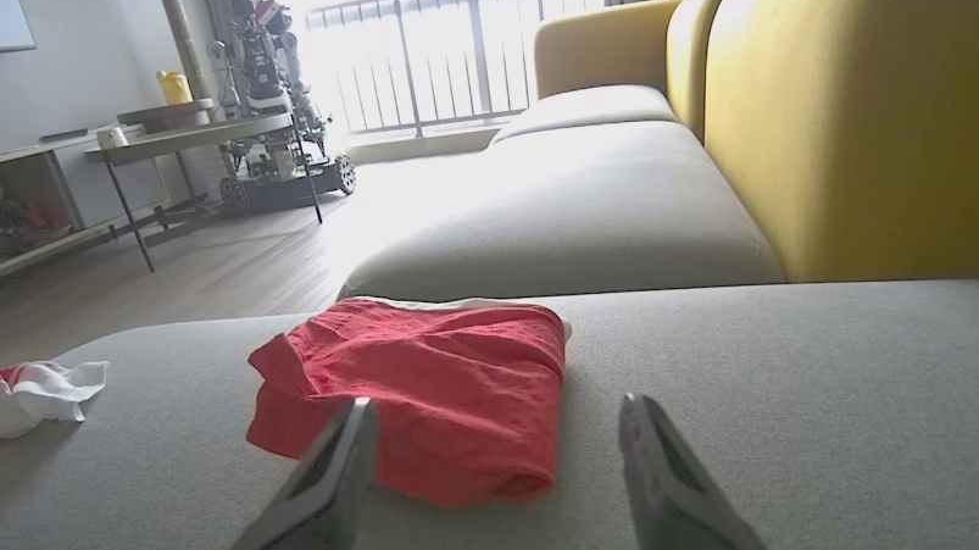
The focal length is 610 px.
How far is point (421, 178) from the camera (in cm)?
301.3
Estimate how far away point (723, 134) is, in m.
1.086
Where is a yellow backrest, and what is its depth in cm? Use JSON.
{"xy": [961, 68], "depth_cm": 48.5}
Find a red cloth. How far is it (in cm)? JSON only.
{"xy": [457, 367], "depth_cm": 30.3}
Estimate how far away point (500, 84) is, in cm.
354.7
